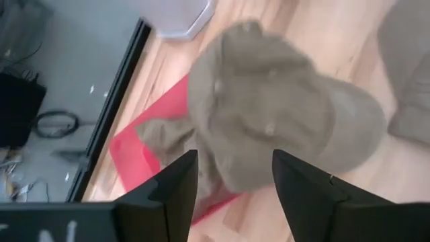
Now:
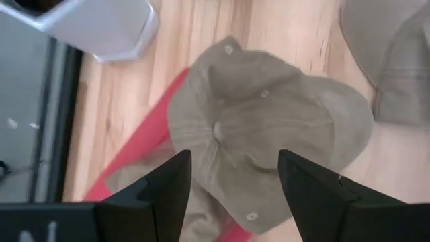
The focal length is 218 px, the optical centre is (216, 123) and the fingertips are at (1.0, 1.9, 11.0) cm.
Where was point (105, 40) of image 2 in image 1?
[166, 17]
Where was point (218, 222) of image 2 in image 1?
[211, 182]
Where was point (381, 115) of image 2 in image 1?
[399, 129]
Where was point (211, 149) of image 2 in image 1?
[212, 104]
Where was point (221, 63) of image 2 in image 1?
[236, 37]
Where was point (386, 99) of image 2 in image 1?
[407, 112]
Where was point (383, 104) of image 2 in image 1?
[402, 117]
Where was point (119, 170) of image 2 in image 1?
[148, 121]
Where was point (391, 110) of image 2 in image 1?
[409, 125]
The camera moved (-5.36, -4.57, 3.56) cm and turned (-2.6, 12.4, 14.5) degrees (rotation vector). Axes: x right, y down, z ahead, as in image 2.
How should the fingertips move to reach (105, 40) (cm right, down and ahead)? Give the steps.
Same point in image 1: (166, 17)
Lens distortion: small
Corrected for the turn = (166, 17) rotated by (2.6, -12.4, -14.5) degrees = (81, 18)
Shift in x = 81 - 105 = -24 px
Pixels from centre = 81 - 216 = -135 px
Depth = (focal length × move right - pixels from centre × move ahead) / shift = (218 × (-5.36) - (-135) × 3.56) / (-24) = (-1168.48 - (-480.6)) / (-24) = -687.88 / (-24) = 28.7 cm
Right of the camera ≈ -14.8 cm
Down from the camera ≈ -11.0 cm
From the fingertips = (right, down, depth) - fingertips = (-14.8, -11.0, 28.7) - (1.0, 1.9, 11.0) = (-15.8, -12.9, 17.7) cm
Between the fingers? no
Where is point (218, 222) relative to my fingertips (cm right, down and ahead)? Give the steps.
Same point in image 1: (211, 182)
Lens distortion: small
Corrected for the turn = (211, 182) rotated by (2.6, -12.4, -14.5) degrees = (178, 178)
Shift in y = 178 - 222 = -44 px
Pixels from centre = 178 - 123 = 55 px
Depth = (focal length × move down - pixels from centre × move ahead) / shift = (218 × (-4.57) - 55 × 3.56) / (-44) = (-996.26 - 195.8) / (-44) = -1192.06 / (-44) = 27.1 cm
Right of the camera = (x - centre x) × depth / focal length = (218 - 216) × 27.1 / 218 = 0.2 cm
Down from the camera = (y - centre y) × depth / focal length = (222 - 123) × 27.1 / 218 = 12.3 cm
From the fingertips = (right, down, depth) - fingertips = (0.2, 12.3, 27.1) - (1.0, 1.9, 11.0) = (-0.8, 10.4, 16.1) cm
Between the fingers? no
